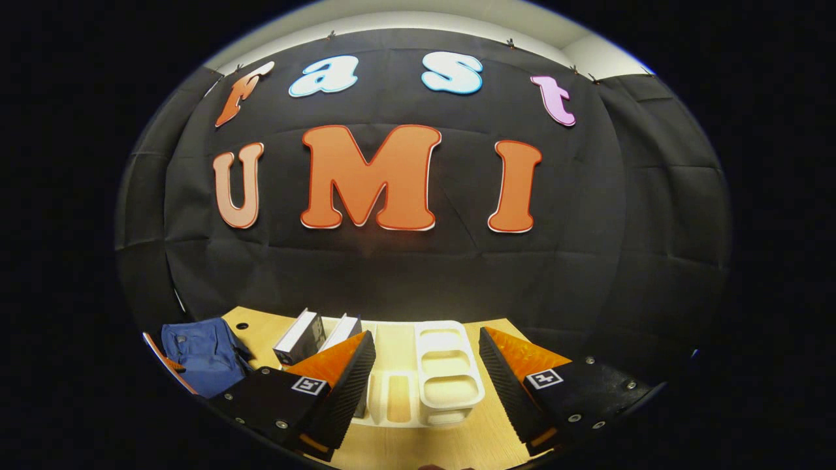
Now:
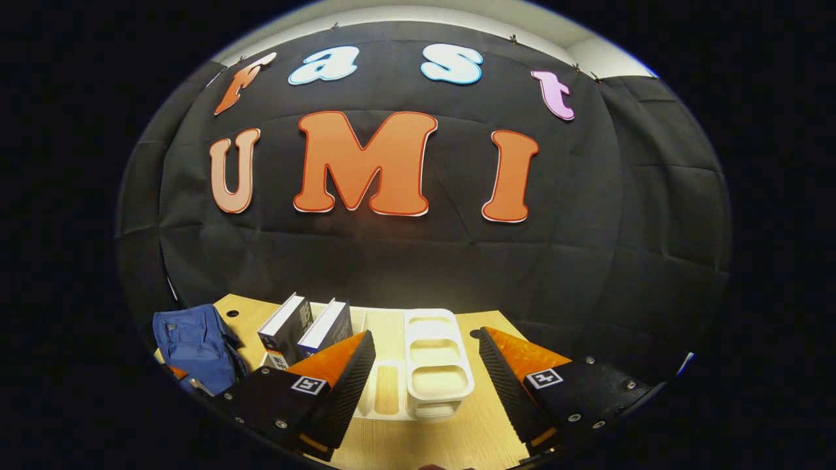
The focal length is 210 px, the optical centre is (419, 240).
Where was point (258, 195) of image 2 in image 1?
[265, 211]
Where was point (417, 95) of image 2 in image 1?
[419, 107]
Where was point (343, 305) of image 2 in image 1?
[355, 320]
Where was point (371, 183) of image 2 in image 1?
[377, 199]
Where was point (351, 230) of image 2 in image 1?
[359, 245]
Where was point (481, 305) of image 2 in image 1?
[489, 315]
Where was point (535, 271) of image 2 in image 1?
[542, 279]
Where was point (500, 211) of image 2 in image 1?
[506, 221]
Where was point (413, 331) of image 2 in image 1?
[424, 343]
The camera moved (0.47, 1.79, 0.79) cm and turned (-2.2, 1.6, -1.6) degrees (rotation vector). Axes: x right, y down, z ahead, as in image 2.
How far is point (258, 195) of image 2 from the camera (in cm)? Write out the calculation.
Match in image 1: (265, 211)
Lens distortion: too large to triangulate
Depth by eye ~ 44.9 cm
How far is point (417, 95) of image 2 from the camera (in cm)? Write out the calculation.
Match in image 1: (419, 107)
Lens distortion: too large to triangulate
Depth by eye ~ 40.4 cm
